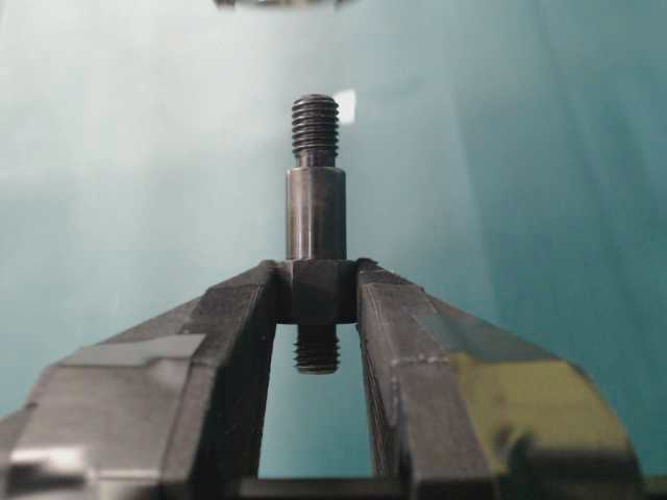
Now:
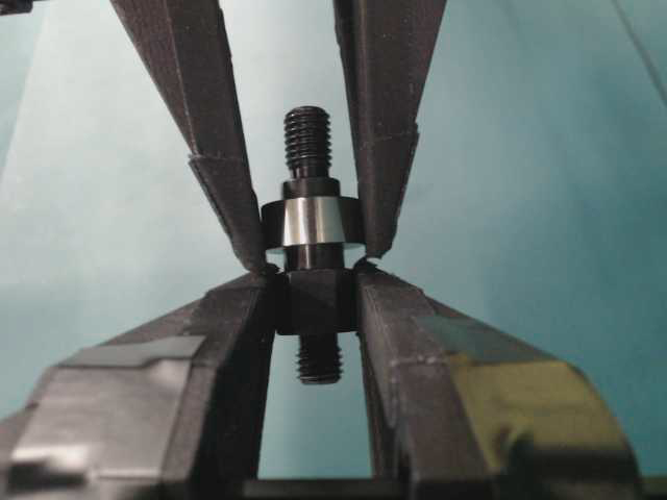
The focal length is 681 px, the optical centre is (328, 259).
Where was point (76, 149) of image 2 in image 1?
[67, 41]
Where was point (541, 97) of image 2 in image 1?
out of view
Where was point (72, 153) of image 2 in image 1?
[63, 46]
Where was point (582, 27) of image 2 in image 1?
out of view
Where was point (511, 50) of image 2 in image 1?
out of view
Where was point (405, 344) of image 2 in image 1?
on the gripper
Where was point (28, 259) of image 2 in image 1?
[21, 153]
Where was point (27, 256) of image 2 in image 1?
[20, 150]
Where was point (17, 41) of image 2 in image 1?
out of view
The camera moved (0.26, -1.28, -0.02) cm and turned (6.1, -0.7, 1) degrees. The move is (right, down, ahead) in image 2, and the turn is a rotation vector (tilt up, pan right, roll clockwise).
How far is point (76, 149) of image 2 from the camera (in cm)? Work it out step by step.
Match in image 1: (67, 41)
Lens distortion: small
Corrected for the turn = (67, 41) rotated by (-6.1, 0.7, -1) degrees = (80, 124)
Shift in y = 124 − 149 = -25 px
Pixels from centre = 124 − 259 = -135 px
Depth = (focal length × move down − pixels from centre × move ahead) / shift = (681 × (-1.28) − (-135) × (-0.02)) / (-25) = (-871.68 − 2.7) / (-25) = -874.38 / (-25) = 35.0 cm
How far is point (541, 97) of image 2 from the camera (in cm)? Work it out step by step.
Match in image 1: out of view, so can't triangulate
Depth by eye ≈ 31.7 cm
